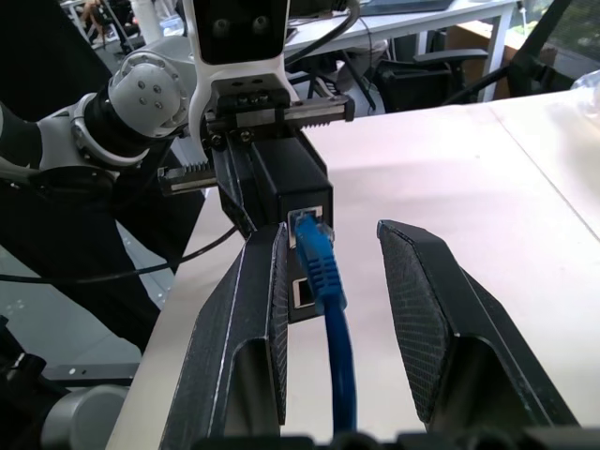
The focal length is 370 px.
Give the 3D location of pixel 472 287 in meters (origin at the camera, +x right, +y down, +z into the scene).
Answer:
(0.033, 0.012, 0.068)

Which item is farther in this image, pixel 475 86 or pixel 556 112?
pixel 475 86

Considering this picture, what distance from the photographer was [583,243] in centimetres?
32.0

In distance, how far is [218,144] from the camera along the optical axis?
17.3 centimetres

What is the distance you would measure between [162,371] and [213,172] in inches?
7.66

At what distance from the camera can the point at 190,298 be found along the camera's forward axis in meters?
0.345

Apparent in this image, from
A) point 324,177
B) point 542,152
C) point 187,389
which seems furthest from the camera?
point 542,152

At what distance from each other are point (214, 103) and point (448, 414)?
0.159 m

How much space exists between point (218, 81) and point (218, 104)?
0.055 feet

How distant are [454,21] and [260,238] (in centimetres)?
116.2

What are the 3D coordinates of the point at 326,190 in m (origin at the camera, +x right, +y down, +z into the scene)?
(0.011, -0.012, 0.130)

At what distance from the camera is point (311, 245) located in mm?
110

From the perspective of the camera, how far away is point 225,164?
0.528ft

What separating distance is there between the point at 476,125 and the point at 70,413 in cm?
61.2

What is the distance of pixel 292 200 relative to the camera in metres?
0.127

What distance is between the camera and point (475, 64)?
1090 mm

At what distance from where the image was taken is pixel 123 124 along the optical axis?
275 millimetres

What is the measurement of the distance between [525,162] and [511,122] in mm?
106

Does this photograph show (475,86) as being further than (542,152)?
Yes

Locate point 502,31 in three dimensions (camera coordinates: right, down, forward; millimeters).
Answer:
(574, -536, 1013)

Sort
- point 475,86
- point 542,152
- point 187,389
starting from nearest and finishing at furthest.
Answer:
1. point 187,389
2. point 542,152
3. point 475,86

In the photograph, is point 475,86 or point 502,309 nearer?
point 502,309

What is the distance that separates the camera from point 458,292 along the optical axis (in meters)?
0.067
